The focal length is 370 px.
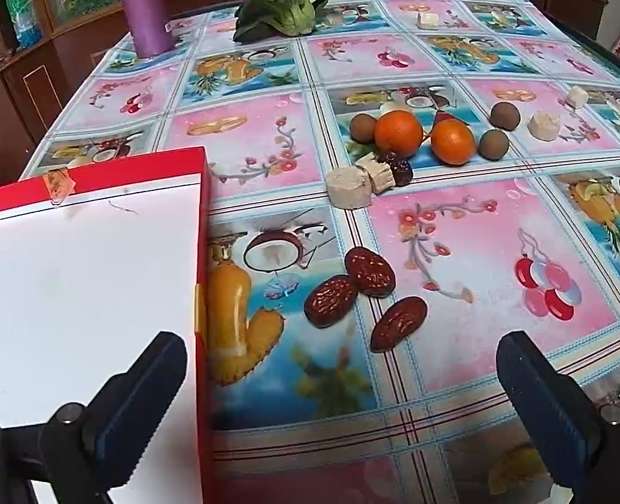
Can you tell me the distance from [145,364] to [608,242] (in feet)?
0.863

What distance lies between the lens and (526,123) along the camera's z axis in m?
0.274

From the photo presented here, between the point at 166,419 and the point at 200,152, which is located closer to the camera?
the point at 166,419

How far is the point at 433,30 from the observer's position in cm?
42.9

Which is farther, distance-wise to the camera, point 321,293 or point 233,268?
point 233,268

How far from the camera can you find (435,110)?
0.289 metres

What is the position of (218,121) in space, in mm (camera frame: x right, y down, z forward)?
(-82, -113, 302)

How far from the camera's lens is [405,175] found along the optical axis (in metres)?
0.227

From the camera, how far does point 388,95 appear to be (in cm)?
30.8

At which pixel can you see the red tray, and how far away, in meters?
(45, 292), 0.190 meters

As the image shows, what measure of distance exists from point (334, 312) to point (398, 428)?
0.200 feet

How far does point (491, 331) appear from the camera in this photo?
0.535 ft

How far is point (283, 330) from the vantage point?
0.177m

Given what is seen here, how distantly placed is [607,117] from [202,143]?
1.359 feet

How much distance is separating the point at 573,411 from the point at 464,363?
0.096 metres

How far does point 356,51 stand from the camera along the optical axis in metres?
0.381

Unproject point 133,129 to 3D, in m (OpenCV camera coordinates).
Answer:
(-0.175, -0.116, 0.316)

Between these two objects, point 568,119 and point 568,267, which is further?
point 568,119
